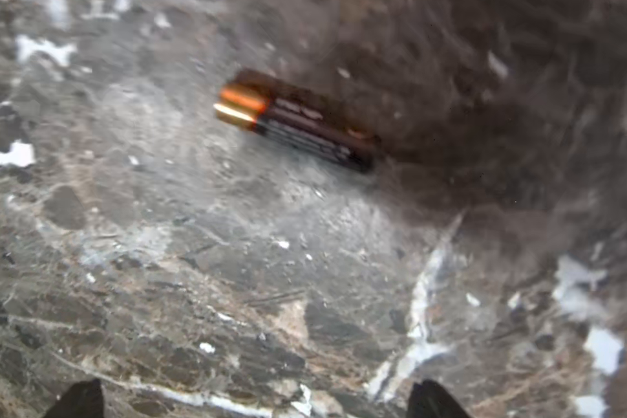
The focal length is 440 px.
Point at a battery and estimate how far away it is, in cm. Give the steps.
Pixel: (298, 122)
Edge pixels: (221, 88), (383, 149)
Size in the image = √((383 - 221)² + (149 - 88)²) = 173 px
Real size ≈ 4.5 cm
Depth = focal length × real size / size in the image = 440 × 4.5 / 173 = 11.4 cm
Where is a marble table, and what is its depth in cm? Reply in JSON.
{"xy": [107, 263], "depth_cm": 15.5}
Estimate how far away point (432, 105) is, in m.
0.109
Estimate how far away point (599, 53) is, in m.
0.097
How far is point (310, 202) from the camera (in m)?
0.127
